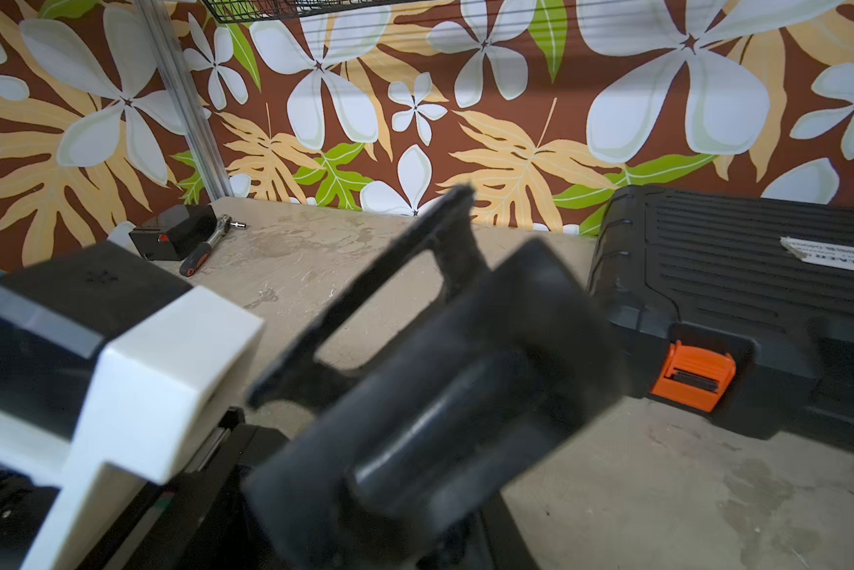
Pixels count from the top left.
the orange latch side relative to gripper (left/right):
right
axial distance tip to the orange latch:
114 millimeters
